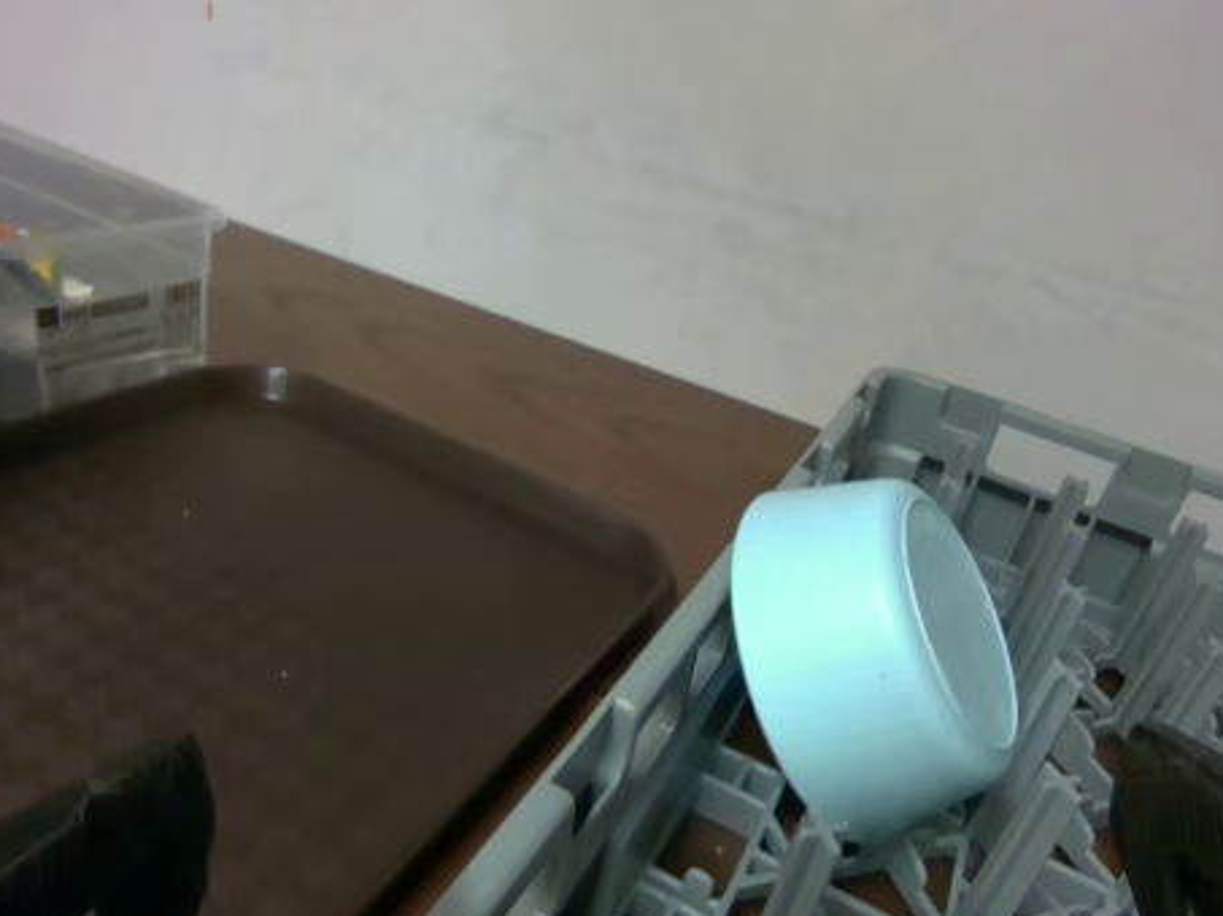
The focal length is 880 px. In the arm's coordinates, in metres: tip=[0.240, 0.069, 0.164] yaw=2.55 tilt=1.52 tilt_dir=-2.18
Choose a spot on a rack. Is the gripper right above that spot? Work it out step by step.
Rack: pixel (705, 814)
Going straight down, the gripper lands: below the picture
Error right in the picture ≈ 0.042 m
Error up in the picture ≈ 0.152 m
Picture right, in the arm's axes = (cos(yaw), sin(yaw)) = (cos(2.55), sin(2.55)) = (-0.830, 0.558)
Picture up, in the arm's axes = (-sin(yaw), cos(yaw)) = (-0.558, -0.830)
Move = error right × picture right + error up × picture up = 0.042 × (-0.830, 0.558) + 0.152 × (-0.558, -0.830) = (-0.120, -0.103) m
Goal = tip + move = (0.240, 0.069) + (-0.120, -0.103) = (0.120, -0.034) m
Length of the move = √((-0.120)² + (-0.103)²) = 0.158 m
Lined up (within 0.02 m)? 0.158 ≥ 0.02, so no
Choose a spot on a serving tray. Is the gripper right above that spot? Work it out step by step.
Serving tray: pixel (222, 595)
Going straight down, the gripper lands: below the picture
Error right in the picture ≈ -0.159 m
Error up in the picture ≈ 0.228 m
Picture right, in the arm's axes = (cos(yaw), sin(yaw)) = (cos(2.55), sin(2.55)) = (-0.830, 0.558)
Picture up, in the arm's axes = (-sin(yaw), cos(yaw)) = (-0.558, -0.830)
Move = error right × picture right + error up × picture up = -0.159 × (-0.830, 0.558) + 0.228 × (-0.558, -0.830) = (0.005, -0.278) m
Goal = tip + move = (0.240, 0.069) + (0.005, -0.278) = (0.245, -0.209) m
Length of the move = √(0.005² + (-0.278)²) = 0.278 m
Lined up (within 0.02 m)? 0.278 ≥ 0.02, so no
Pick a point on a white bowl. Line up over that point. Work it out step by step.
White bowl: pixel (881, 649)
Going straight down, the gripper lands: below the picture
Error right in the picture ≈ 0.071 m
Error up in the picture ≈ 0.127 m
Picture right, in the arm's axes = (cos(yaw), sin(yaw)) = (cos(2.55), sin(2.55)) = (-0.830, 0.558)
Picture up, in the arm's axes = (-sin(yaw), cos(yaw)) = (-0.558, -0.830)
Move = error right × picture right + error up × picture up = 0.071 × (-0.830, 0.558) + 0.127 × (-0.558, -0.830) = (-0.130, -0.066) m
Goal = tip + move = (0.240, 0.069) + (-0.130, -0.066) = (0.110, 0.003) m
Length of the move = √((-0.130)² + (-0.066)²) = 0.146 m
Lined up to begin with (within 0.02 m)? 0.146 ≥ 0.02, so no
